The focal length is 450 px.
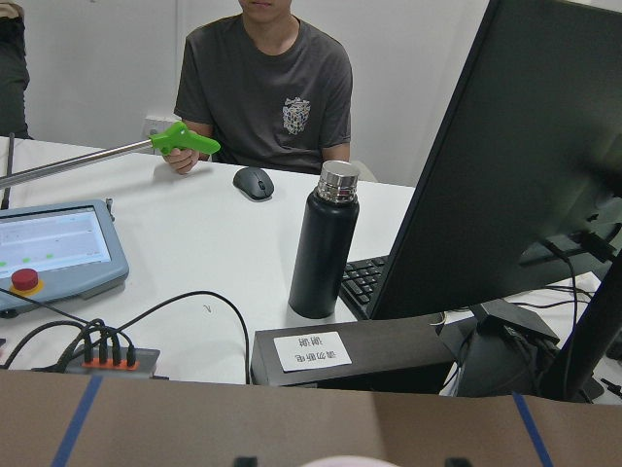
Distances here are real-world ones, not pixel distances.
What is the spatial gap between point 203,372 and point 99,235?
0.943 ft

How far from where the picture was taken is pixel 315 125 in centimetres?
123.9

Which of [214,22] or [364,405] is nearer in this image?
[364,405]

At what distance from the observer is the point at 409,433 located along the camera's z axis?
1.298ft

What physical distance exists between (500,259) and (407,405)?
0.186 meters

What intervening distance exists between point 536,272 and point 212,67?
0.945 m

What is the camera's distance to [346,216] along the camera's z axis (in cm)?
56.6

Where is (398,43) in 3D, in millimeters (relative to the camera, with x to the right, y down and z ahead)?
(414, -891, 2120)

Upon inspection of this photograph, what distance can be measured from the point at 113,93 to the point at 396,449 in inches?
86.59

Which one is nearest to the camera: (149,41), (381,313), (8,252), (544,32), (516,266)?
(544,32)

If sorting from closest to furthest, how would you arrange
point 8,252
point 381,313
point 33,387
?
1. point 33,387
2. point 381,313
3. point 8,252

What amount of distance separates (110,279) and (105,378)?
0.246 metres

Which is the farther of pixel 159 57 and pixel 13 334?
pixel 159 57

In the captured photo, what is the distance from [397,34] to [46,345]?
79.58 inches

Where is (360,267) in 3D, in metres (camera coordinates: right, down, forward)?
(0.081, 0.059, 0.749)

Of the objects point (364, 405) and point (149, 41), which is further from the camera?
point (149, 41)

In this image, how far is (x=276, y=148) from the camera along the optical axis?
124.0 cm

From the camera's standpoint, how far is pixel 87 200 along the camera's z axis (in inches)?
29.46

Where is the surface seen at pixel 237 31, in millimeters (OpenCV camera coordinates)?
(-190, -514, 1152)

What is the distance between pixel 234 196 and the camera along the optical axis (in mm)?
915

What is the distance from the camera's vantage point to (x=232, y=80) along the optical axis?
1.175 metres

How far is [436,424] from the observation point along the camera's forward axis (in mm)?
408

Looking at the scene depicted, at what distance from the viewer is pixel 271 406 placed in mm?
396
